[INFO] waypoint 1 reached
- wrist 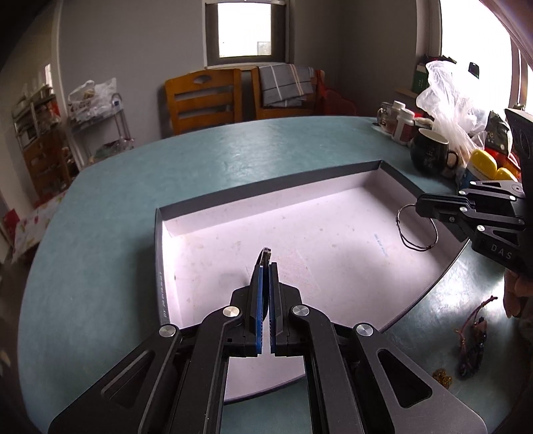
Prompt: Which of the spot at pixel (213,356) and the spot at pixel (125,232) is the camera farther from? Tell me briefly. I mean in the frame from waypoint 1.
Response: It would be the spot at pixel (125,232).

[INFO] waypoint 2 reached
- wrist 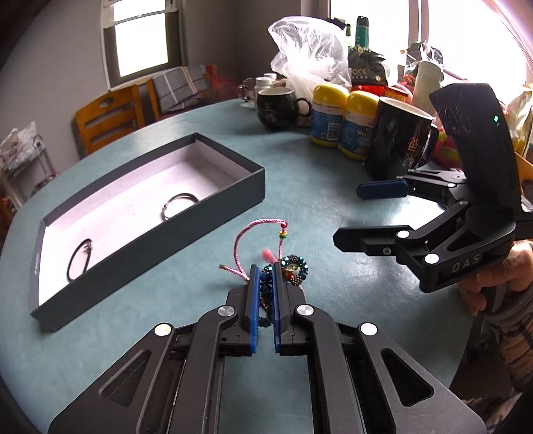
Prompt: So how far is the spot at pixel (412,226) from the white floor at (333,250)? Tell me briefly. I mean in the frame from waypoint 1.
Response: ~0.125 m

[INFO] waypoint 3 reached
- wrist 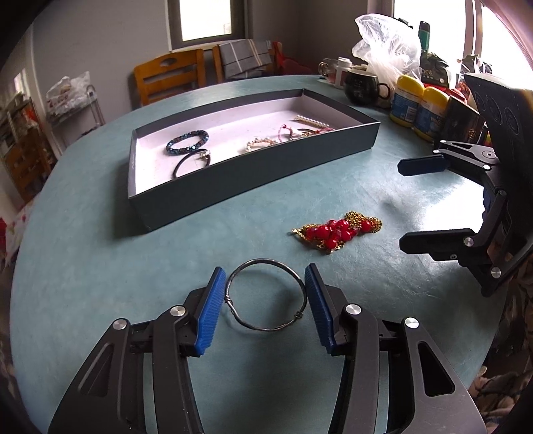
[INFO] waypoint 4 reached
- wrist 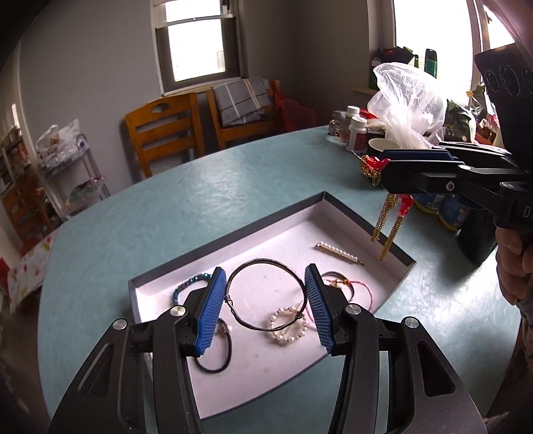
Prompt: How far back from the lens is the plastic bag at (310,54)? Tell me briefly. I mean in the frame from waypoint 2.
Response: Around 0.322 m.

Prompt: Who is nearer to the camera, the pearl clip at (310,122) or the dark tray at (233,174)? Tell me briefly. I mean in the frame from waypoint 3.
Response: The closer one is the dark tray.

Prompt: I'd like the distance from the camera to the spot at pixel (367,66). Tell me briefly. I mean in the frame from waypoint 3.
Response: That's 0.387 m.

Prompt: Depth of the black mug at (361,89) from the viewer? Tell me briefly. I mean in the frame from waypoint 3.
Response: 0.349 m from the camera.

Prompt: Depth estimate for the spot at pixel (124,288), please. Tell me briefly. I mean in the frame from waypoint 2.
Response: The depth is 0.152 m.

